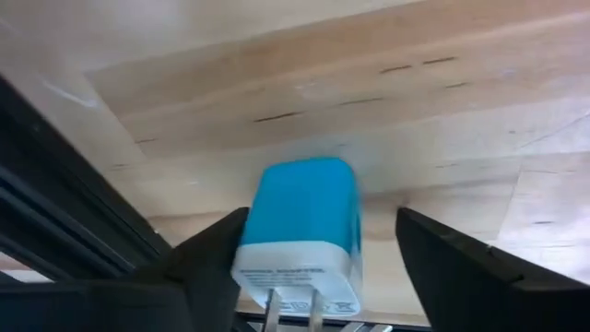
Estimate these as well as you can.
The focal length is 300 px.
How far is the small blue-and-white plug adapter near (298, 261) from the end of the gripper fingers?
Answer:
Around 3.6 centimetres
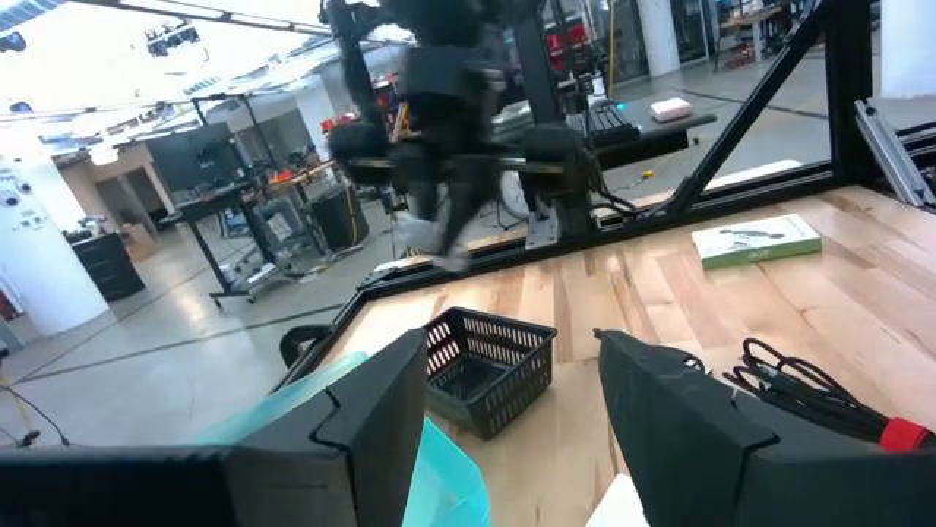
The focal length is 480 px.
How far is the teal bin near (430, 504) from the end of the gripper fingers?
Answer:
Around 36.5 centimetres
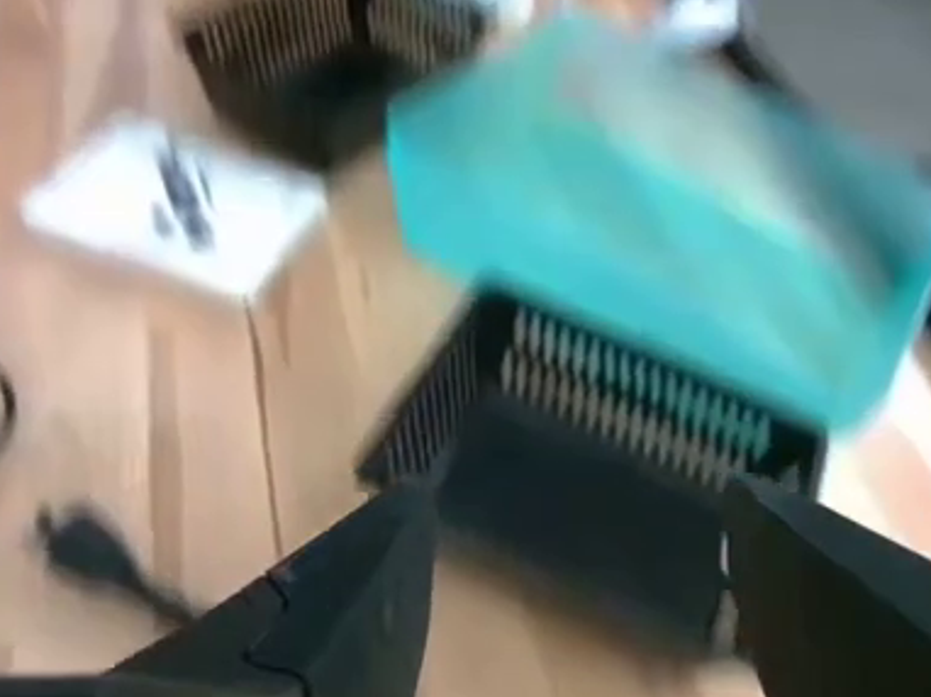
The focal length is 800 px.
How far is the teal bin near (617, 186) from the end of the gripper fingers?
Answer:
Around 40.0 centimetres
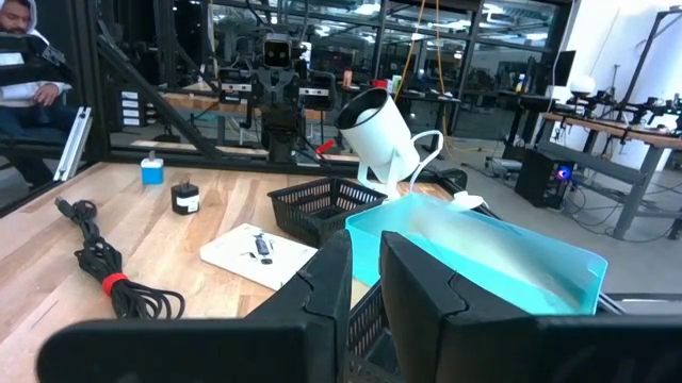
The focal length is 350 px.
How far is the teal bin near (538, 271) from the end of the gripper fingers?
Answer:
Around 43.2 centimetres
